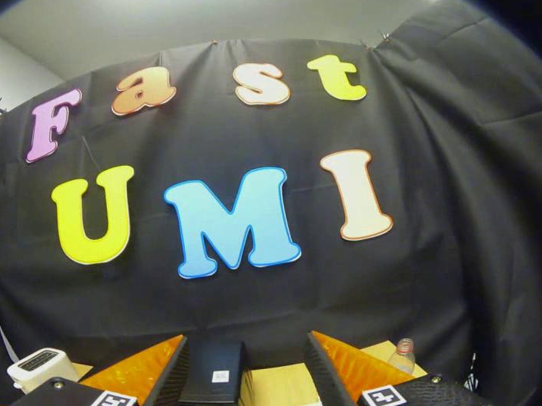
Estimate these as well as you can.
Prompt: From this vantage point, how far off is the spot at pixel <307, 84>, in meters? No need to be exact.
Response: 0.79 meters from the camera.

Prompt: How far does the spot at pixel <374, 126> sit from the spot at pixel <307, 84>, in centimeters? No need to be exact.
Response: The distance is about 28 centimeters.

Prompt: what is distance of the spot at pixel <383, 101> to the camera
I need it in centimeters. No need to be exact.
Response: Maybe 81 centimeters.

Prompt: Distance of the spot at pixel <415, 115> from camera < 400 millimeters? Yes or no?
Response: no

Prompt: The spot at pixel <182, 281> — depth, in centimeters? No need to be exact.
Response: I'd estimate 60 centimeters.

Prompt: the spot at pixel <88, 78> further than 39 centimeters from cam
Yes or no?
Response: yes

